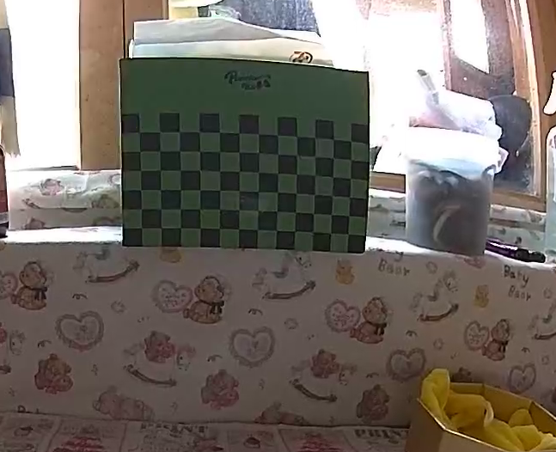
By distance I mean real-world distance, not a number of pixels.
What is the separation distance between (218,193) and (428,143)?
0.20 meters

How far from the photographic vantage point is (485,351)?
436 mm

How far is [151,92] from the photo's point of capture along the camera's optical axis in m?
0.34

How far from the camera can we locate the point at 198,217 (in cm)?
35.4

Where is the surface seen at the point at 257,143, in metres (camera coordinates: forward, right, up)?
(0.355, -0.012, 0.055)

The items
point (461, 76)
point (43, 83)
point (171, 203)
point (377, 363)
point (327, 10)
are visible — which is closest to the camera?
point (171, 203)

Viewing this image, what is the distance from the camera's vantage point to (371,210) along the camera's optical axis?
20.52 inches

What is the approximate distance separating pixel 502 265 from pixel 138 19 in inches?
16.40

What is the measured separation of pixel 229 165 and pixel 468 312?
23.4 centimetres

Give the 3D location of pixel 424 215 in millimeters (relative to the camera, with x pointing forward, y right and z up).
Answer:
(456, 129, 15)

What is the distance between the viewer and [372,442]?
0.38 meters

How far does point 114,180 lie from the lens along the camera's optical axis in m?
0.48

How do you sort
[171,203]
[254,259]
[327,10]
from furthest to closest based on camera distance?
1. [327,10]
2. [254,259]
3. [171,203]

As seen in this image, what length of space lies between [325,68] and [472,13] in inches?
37.28

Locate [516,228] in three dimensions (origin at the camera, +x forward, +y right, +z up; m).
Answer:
(0.564, 0.275, 0.014)

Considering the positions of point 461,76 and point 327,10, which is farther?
point 461,76

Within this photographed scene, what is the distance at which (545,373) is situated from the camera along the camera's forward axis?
452 mm

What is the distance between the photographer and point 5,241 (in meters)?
0.36

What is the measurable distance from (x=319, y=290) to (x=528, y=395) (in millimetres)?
242

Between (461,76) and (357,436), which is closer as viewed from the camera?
(357,436)

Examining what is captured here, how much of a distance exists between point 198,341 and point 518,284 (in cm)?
28.5

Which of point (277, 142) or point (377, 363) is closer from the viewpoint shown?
point (277, 142)

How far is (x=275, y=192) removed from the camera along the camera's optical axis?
36.2cm
